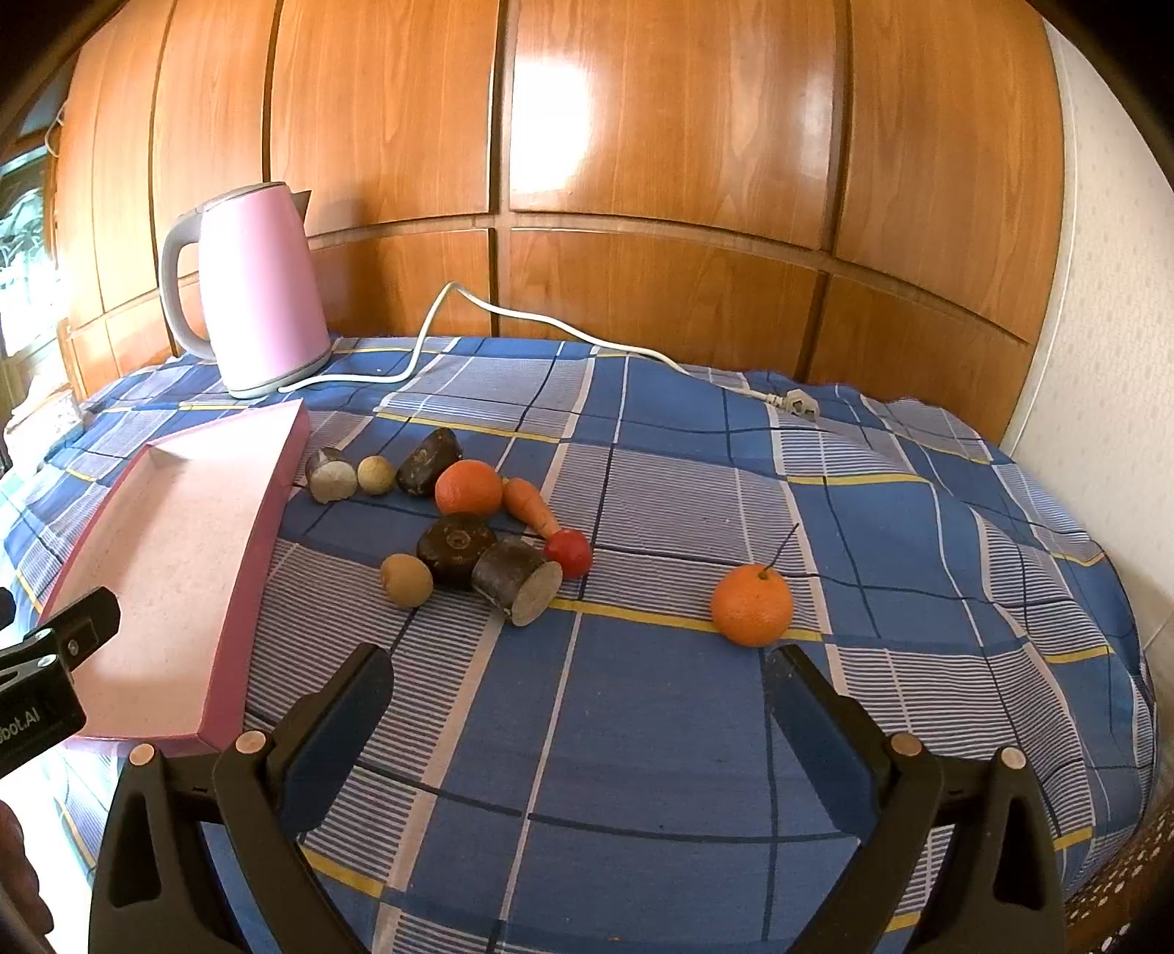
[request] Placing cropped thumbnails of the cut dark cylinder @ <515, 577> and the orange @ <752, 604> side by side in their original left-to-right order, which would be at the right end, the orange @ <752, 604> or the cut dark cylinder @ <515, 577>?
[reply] the orange
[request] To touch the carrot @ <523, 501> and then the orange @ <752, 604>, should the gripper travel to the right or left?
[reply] right
